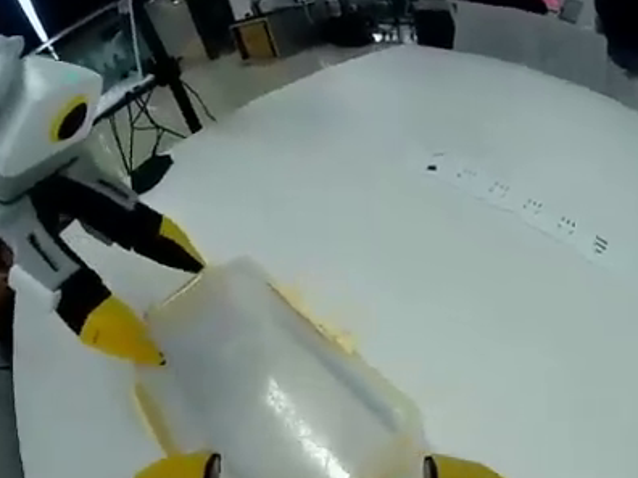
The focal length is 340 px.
- How far from the camera would you say the surface at x=271, y=274 is? No need to be exact.
- 32 cm
- Of the surface at x=184, y=21 and the surface at x=414, y=156, which sits deeper in the scene?
- the surface at x=184, y=21
- I'd like to know the distance between the surface at x=563, y=332 and the surface at x=271, y=274. No need to be exact.
- 26 cm
- The surface at x=66, y=377 is further than the surface at x=522, y=296 by how much? No need to be exact.
- 4 cm
- Does the surface at x=563, y=332 or the surface at x=468, y=158 sit farther from the camera?
- the surface at x=468, y=158
- How far is the surface at x=414, y=156 from the surface at x=66, y=377? No need to be exact.
- 49 cm
- Work out how far the surface at x=522, y=296 is from the surface at x=468, y=158. No need to be exact.
- 21 cm
